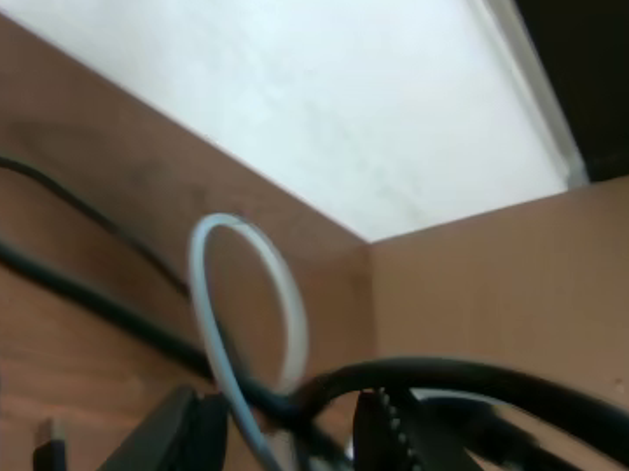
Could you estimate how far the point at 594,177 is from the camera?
2.911ft

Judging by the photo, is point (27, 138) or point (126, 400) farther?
point (126, 400)

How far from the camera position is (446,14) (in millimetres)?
529

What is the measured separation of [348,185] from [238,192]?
0.182m

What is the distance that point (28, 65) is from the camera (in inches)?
20.00

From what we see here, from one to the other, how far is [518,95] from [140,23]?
422mm

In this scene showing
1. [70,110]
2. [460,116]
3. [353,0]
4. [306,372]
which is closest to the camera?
[353,0]

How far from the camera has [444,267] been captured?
97.7 cm

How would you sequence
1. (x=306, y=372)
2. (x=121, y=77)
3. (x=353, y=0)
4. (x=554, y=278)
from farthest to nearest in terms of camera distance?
(x=554, y=278)
(x=306, y=372)
(x=121, y=77)
(x=353, y=0)

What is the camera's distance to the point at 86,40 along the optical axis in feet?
1.758

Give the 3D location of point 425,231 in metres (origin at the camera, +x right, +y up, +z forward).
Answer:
(0.195, 0.008, 1.016)

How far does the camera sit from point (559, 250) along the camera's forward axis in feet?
2.902

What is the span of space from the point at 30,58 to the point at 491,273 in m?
0.727

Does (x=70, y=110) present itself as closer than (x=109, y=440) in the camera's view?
No

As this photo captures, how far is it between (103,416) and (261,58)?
37.4 centimetres

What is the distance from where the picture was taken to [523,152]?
78.5cm

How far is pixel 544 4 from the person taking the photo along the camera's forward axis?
0.624 m

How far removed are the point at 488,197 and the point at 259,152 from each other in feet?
1.275

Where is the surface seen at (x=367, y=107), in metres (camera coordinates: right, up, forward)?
(0.061, 0.150, 0.663)

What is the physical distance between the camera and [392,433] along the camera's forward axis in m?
0.085

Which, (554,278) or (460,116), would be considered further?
(554,278)

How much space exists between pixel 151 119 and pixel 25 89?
0.157 metres

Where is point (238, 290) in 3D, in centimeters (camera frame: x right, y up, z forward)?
(-9.5, -6.8, 70.1)
